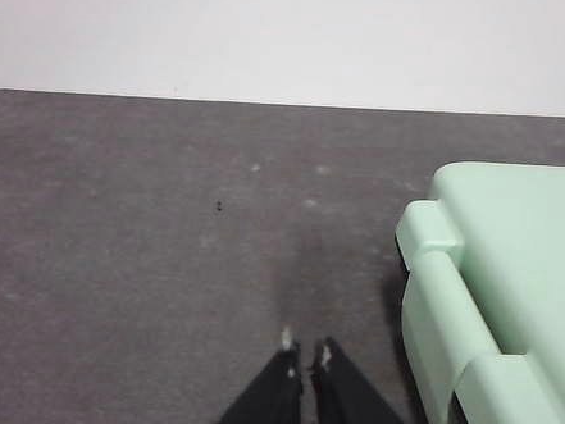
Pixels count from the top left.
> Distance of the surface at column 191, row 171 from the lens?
52.8 centimetres.
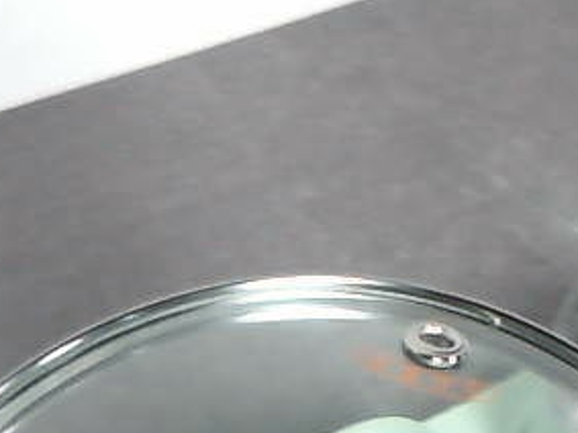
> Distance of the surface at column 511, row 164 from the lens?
61.9 centimetres.
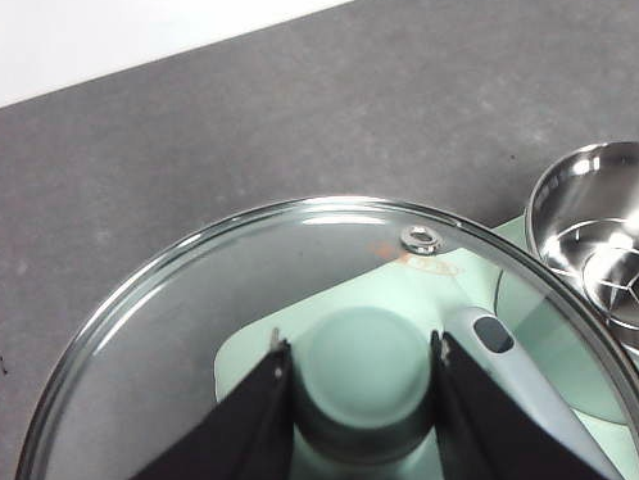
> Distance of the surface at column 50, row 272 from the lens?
48.6 centimetres.
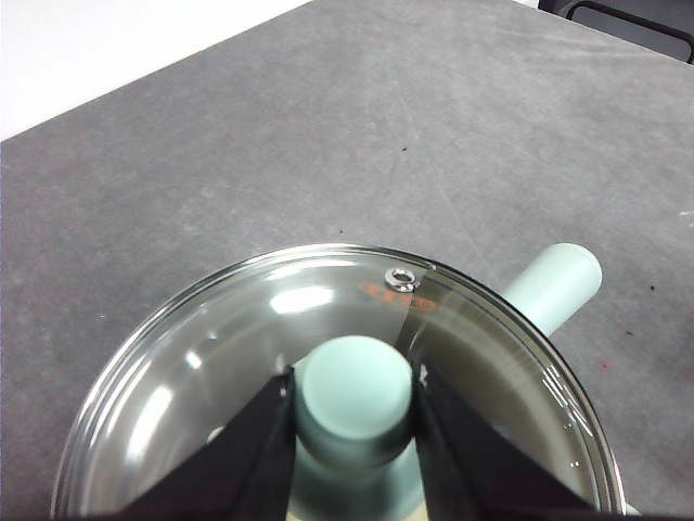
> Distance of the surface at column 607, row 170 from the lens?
46.2 centimetres.
